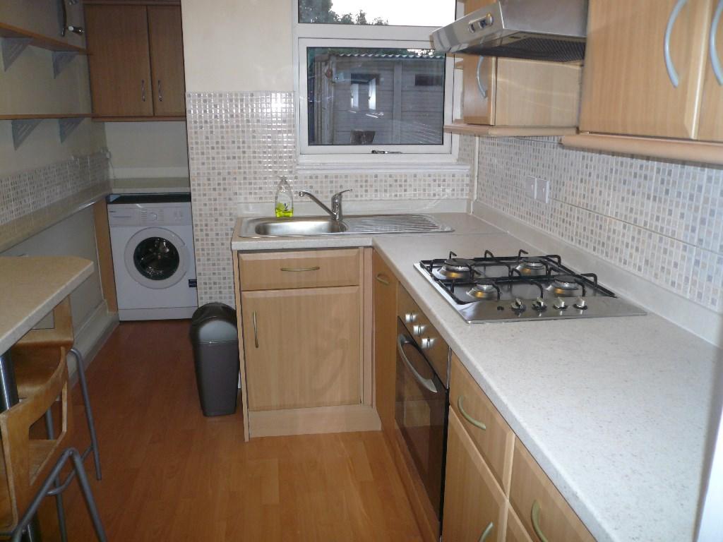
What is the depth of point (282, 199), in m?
2.780
